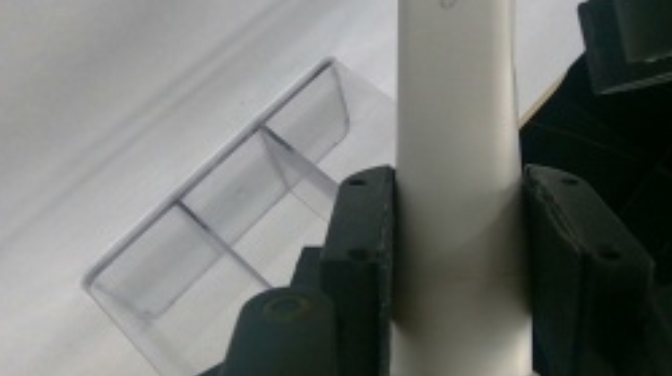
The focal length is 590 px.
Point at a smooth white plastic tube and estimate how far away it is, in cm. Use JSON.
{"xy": [455, 130], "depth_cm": 8.7}
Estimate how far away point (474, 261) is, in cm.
8.7
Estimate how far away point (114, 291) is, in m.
0.21
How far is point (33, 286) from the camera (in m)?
0.18
